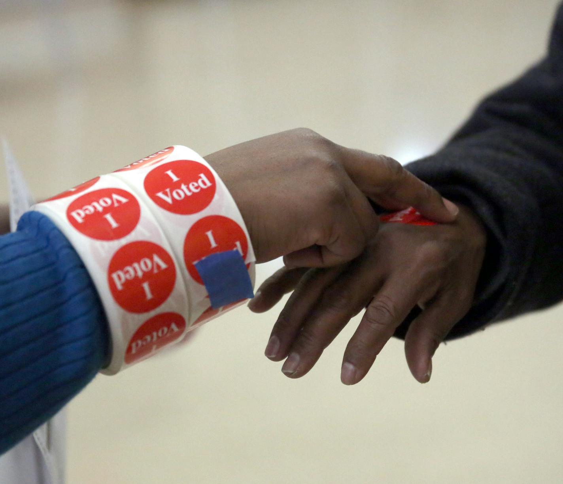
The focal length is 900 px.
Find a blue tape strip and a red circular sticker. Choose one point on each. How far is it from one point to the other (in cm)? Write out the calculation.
Blue tape strip: at (225, 278), depth ≈ 48.6 cm
Red circular sticker: at (104, 213), depth ≈ 46.8 cm
Gap across the image ≈ 7.1 cm
Depth gap = 48.6 - 46.8 = 1.8 cm
Distance = sqrt(gap across the image^2 + depth gap^2) = sqrt(7.1^2 + 1.8^2) = 7.3 cm
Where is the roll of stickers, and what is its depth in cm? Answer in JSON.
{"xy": [157, 249], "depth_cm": 46.9}
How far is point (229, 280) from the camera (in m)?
0.49
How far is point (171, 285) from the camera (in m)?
0.47
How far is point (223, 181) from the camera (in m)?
0.51
